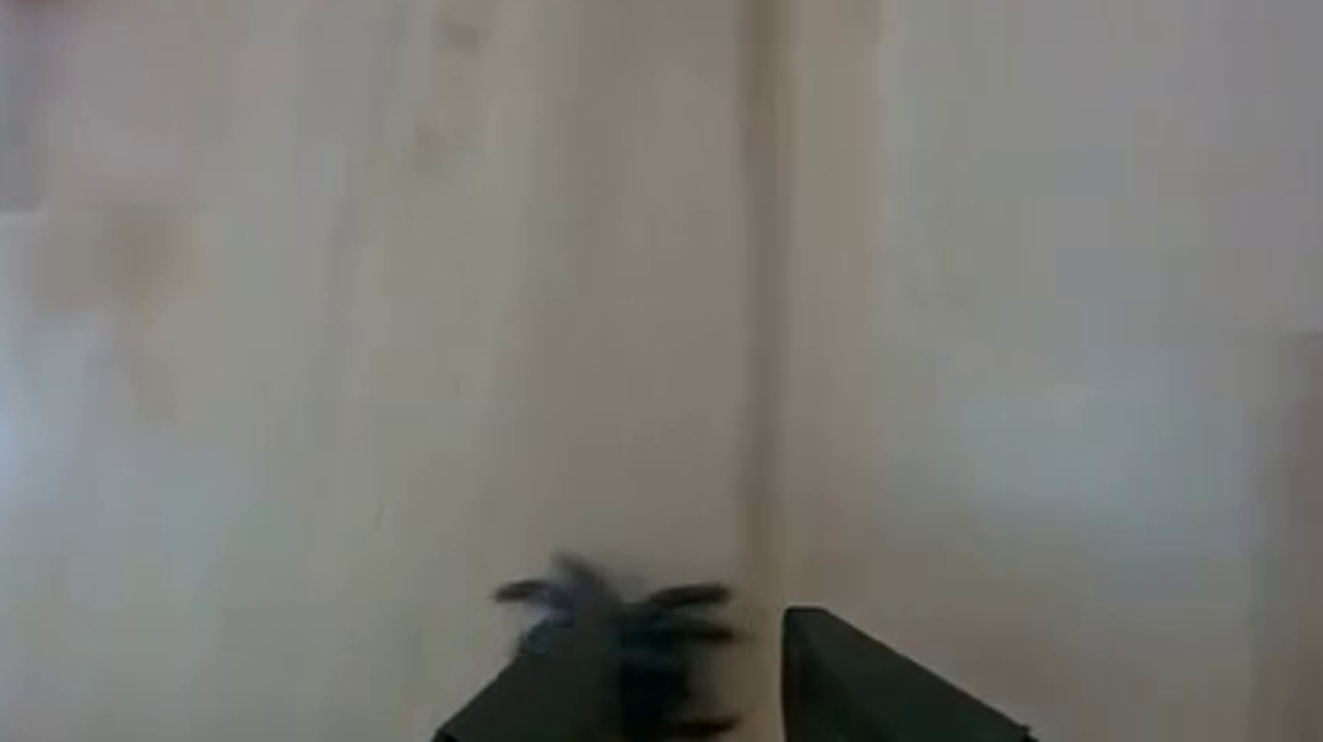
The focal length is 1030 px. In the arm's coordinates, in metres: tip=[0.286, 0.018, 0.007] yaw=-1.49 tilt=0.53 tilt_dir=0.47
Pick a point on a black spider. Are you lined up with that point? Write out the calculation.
Black spider: at (667, 632)
Where the gripper would land: (720, 646)
Gap right in the image ≈ -0.006 m
Gap up in the image ≈ 0.001 m
Image right, in the arm's axes = (cos(yaw), sin(yaw)) = (cos(-1.49), sin(-1.49)) = (0.081, -0.997)
Image up, in the arm's axes = (-sin(yaw), cos(yaw)) = (0.997, 0.081)
Move = gap right · image right + gap up · image up = -0.006 · (0.081, -0.997) + 0.001 · (0.997, 0.081) = (0.001, 0.006) m
New position = tip + move = (0.286, 0.018) + (0.001, 0.006) = (0.287, 0.024) m
Length of the move = √(0.001² + 0.006²) = 0.006 m
Lined up (within 0.02 m)? 0.006 < 0.02, so yes
